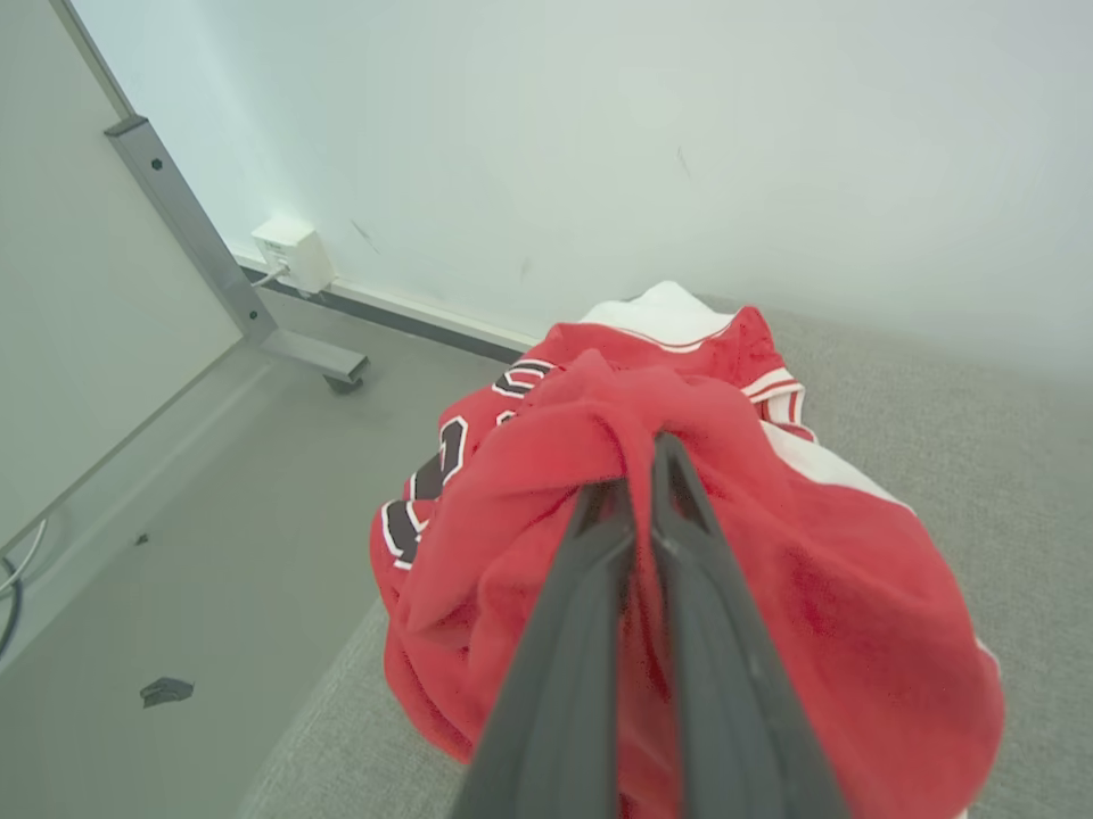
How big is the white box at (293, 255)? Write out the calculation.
Physical span ≈ 10.8 cm
Edges: (280, 217), (306, 293)
Span in pixels = sqrt((306 - 280)^2 + (293 - 217)^2) = 80 px
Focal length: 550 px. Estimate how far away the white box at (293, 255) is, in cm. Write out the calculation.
Depth = focal length * physical span / span in pixels = 550 * 10.8 / 80 = 74.2 cm
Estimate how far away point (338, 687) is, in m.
0.250
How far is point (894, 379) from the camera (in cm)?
33.2
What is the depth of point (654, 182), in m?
0.518
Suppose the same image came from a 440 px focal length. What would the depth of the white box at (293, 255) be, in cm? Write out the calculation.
Depth = focal length * physical span / span in pixels = 440 * 10.8 / 80 = 59.4 cm
